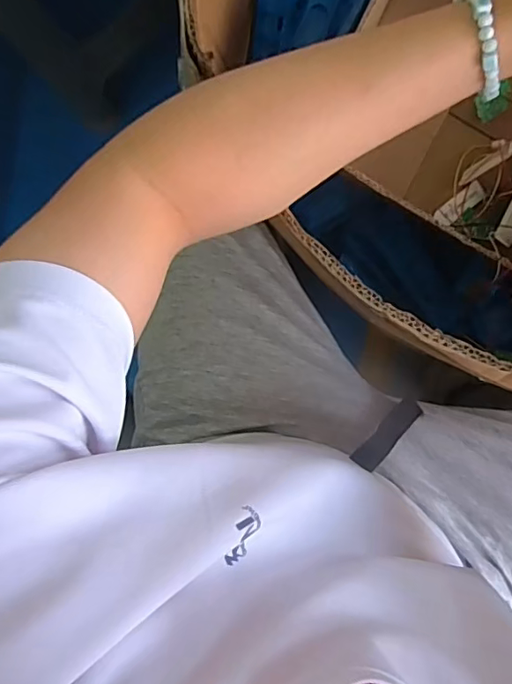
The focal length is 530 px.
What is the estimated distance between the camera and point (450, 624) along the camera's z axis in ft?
0.885

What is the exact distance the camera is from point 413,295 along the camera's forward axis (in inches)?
22.97

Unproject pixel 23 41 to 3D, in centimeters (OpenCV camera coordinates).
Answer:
(-36.5, -47.1, 91.1)

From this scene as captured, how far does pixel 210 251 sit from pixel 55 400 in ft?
1.175

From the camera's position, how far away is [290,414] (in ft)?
1.658

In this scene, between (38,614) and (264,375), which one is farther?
(264,375)

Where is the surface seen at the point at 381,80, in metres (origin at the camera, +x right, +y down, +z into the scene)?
(0.069, -0.139, 0.295)

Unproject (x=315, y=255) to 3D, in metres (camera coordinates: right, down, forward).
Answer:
(0.040, -0.054, 0.347)

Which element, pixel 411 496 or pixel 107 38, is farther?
pixel 107 38

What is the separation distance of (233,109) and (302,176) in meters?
0.054

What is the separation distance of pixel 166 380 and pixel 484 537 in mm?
338

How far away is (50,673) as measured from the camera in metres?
0.150

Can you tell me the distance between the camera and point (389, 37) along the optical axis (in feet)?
0.947

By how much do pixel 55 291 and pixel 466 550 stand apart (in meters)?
0.409

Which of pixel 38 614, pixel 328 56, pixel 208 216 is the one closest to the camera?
pixel 38 614

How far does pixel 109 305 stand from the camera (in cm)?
25.5

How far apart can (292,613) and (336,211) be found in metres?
0.442

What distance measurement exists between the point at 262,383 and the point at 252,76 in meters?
0.296

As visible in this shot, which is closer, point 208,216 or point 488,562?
point 208,216

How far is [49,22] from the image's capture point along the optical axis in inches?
35.40

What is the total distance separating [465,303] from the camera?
0.563m

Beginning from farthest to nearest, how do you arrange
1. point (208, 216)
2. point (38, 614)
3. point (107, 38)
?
1. point (107, 38)
2. point (208, 216)
3. point (38, 614)

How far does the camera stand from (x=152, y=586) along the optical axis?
0.186 meters
